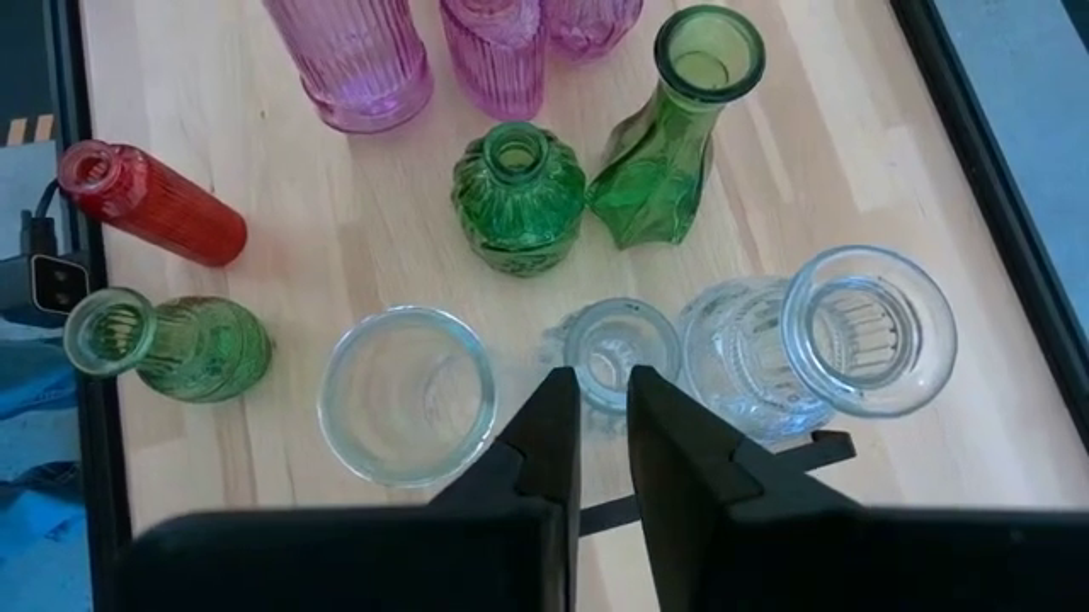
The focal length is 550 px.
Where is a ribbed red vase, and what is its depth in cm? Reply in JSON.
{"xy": [119, 184], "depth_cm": 32.8}
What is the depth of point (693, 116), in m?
0.202
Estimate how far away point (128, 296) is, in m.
0.306
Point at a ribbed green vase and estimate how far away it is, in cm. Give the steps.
Position in the image: (194, 345)
Edges: (65, 336), (270, 357)
Span in pixels = √((270 − 65)² + (357 − 336)²) = 206 px
Physical span ≈ 12.6 cm
Depth = focal length × physical span ÷ span in pixels = 550 × 12.6 ÷ 206 = 33.6 cm
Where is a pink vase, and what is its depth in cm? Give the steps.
Position in the image: (358, 51)
Edges: (301, 74), (414, 30)
Span in pixels = √((414 − 301)² + (74 − 30)²) = 121 px
Physical span ≈ 6.1 cm
Depth = focal length × physical span ÷ span in pixels = 550 × 6.1 ÷ 121 = 27.7 cm
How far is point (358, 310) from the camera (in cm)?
43.8
